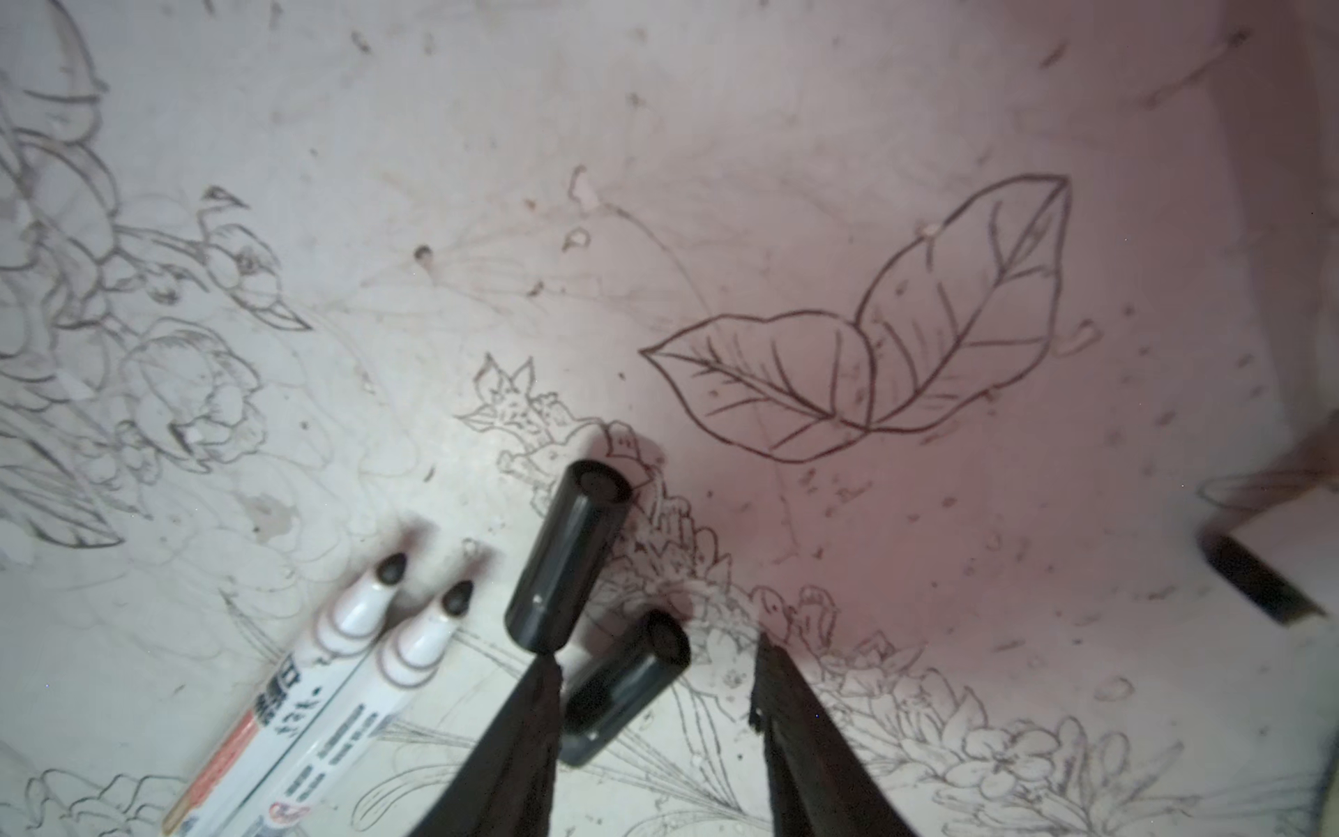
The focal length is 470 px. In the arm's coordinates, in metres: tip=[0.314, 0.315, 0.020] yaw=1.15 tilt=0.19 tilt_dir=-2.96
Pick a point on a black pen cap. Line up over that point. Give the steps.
Black pen cap: at (593, 495)
Where the gripper would land: (651, 676)
Error right in the picture ≈ -0.010 m
Error up in the picture ≈ 0.038 m
Picture right, in the arm's axes = (cos(yaw), sin(yaw)) = (cos(1.15), sin(1.15)) = (0.408, 0.913)
Picture up, in the arm's axes = (-sin(yaw), cos(yaw)) = (-0.913, 0.408)
Move = error right × picture right + error up × picture up = -0.010 × (0.408, 0.913) + 0.038 × (-0.913, 0.408) = (-0.039, 0.006) m
Target = tip + move = (0.314, 0.315) + (-0.039, 0.006) = (0.275, 0.321) m
Distance to move = √((-0.039)² + 0.006²) = 0.039 m
Already lined up (within 0.02 m)? 0.039 ≥ 0.02, so no
